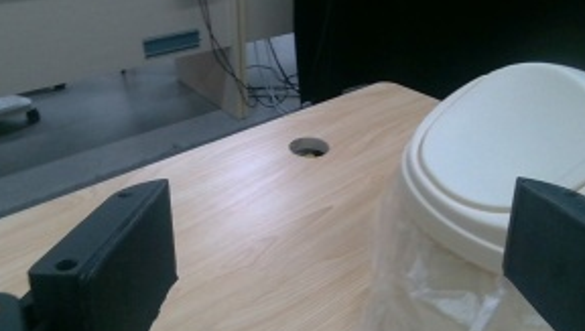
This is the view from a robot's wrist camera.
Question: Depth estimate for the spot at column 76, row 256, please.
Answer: ~6.7 centimeters

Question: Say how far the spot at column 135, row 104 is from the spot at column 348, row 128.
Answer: ~164.2 centimeters

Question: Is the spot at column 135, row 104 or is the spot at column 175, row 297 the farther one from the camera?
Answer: the spot at column 135, row 104

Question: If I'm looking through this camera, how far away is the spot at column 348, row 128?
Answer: ~59.3 centimeters

